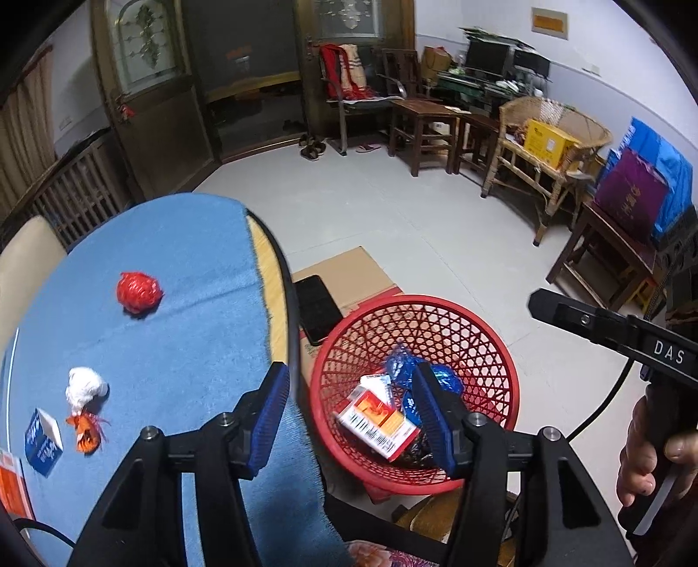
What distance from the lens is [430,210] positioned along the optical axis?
1405 millimetres

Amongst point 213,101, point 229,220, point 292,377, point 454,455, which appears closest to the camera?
point 454,455

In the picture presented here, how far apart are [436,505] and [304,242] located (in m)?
1.211

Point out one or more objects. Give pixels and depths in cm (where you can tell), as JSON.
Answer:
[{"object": "black phone", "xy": [316, 307], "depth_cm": 49.0}, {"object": "white wad", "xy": [85, 390]}, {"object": "orange pack", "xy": [11, 484]}, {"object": "red crumpled ball", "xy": [139, 292], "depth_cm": 26.5}, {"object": "cardboard box", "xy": [344, 270], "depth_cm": 54.8}, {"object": "round table", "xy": [279, 279], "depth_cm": 30.8}]

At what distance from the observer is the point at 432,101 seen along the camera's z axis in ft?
5.718

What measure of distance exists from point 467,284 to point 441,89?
7.065 feet

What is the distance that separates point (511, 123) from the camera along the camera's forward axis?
3.630 ft

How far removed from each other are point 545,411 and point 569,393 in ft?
0.501

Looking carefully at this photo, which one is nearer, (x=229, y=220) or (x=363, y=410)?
(x=363, y=410)

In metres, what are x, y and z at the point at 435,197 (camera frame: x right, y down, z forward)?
(0.533, -0.624, 1.491)

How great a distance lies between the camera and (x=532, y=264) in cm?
111.9

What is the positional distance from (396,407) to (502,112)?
5.315ft

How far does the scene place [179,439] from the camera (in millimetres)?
66

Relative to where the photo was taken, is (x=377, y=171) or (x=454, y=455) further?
(x=377, y=171)

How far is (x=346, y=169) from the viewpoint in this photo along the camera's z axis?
176.7 centimetres

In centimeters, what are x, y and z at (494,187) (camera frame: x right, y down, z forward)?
(104.6, -80.8, 159.4)

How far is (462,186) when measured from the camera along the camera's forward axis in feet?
5.201

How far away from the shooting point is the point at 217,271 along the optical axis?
0.324 m
